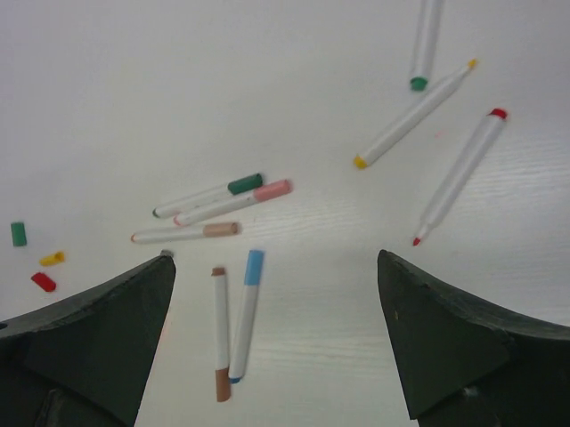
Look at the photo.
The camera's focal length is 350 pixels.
Align with the white marker near (490,128): left or right?
For the white marker near (490,128), it's right.
Before grasping the blue cap near (256,255), does the gripper need to go left? Yes or no?
yes
lateral delta fingertips to the yellow cap near (359,162)
It's 6.4 centimeters right.
Robot, how far forward along the tool axis is the blue cap near (256,255) from your fingertips?
Something like 9.3 centimeters.
